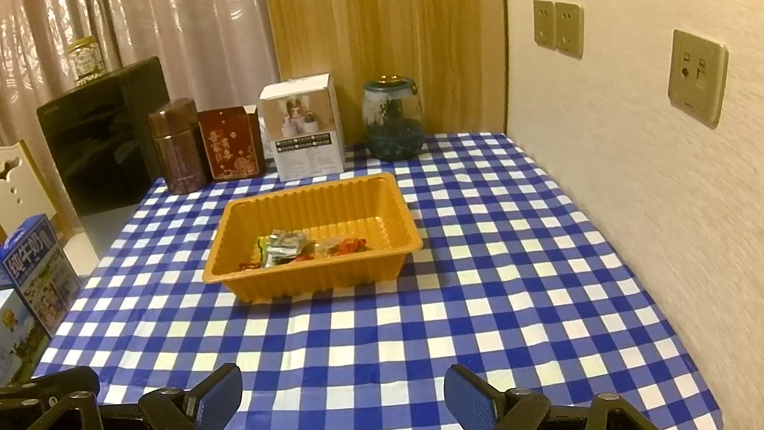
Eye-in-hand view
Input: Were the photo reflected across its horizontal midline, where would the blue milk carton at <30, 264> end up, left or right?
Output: left
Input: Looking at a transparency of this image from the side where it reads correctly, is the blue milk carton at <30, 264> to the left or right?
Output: left
